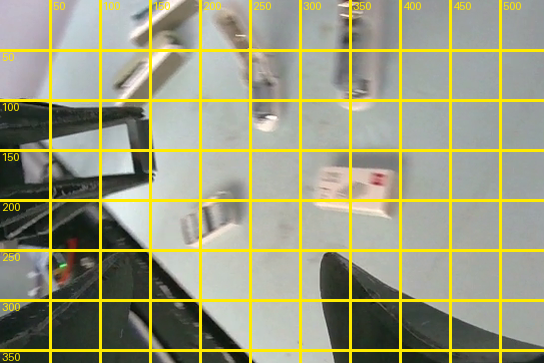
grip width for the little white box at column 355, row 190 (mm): 31
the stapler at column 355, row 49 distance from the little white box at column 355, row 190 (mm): 104
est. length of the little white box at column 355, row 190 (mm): 56
